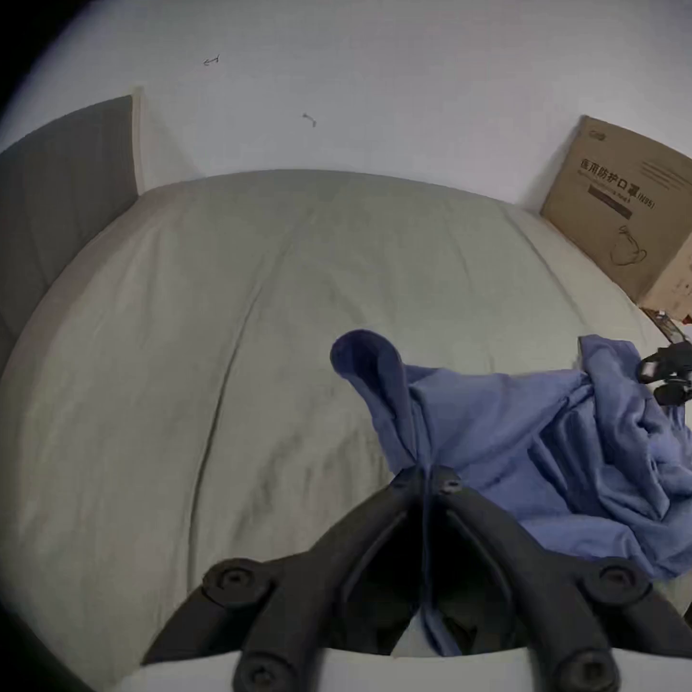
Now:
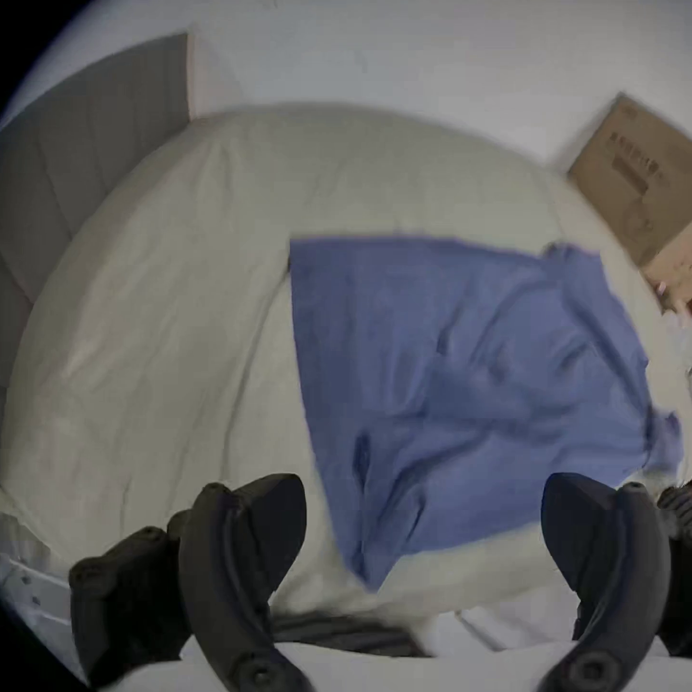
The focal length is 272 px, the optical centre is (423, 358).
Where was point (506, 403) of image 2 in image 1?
hidden
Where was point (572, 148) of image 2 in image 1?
[542, 183]
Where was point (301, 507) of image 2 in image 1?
on the gripper
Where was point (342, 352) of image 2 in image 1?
hidden
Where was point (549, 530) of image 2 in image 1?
on the gripper
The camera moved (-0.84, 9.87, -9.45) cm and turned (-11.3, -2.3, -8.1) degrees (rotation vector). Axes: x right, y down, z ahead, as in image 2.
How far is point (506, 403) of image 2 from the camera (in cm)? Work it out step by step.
Same point in image 1: hidden, so can't triangulate
Depth by eye ≈ 28.6 cm
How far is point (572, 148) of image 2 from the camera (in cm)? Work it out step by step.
Same point in image 1: (542, 183)
Lens distortion: too large to triangulate
Depth by eye ≈ 81.7 cm
